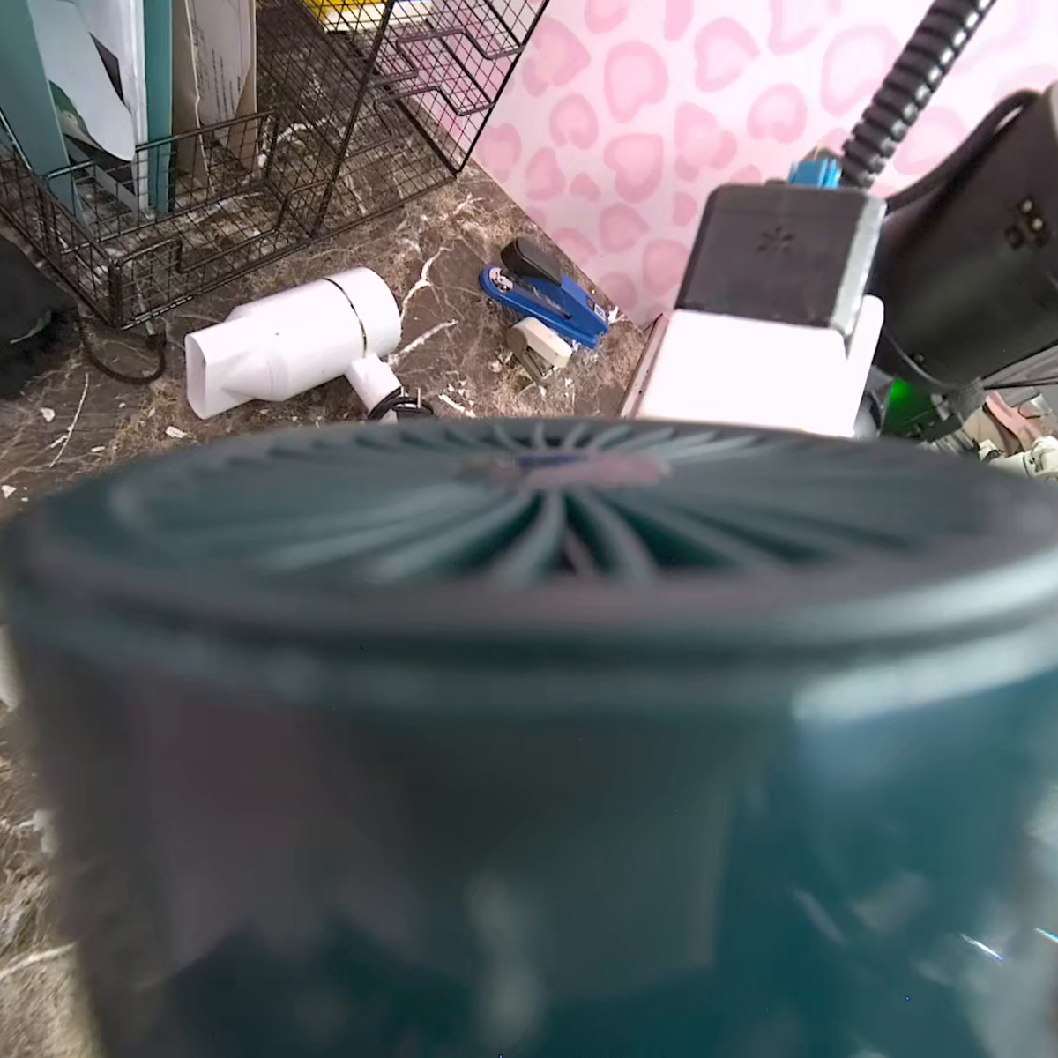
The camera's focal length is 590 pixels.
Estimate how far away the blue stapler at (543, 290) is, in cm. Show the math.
Physical span ≈ 13.5 cm
Opposite edges: (502, 264), (607, 332)
Span in pixels = √((607 − 502)² + (332 − 264)²) = 125 px
Depth = focal length × physical span ÷ span in pixels = 590 × 13.5 ÷ 125 = 63.7 cm
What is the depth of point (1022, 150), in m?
0.152
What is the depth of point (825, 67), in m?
0.573
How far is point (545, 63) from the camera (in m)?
0.653
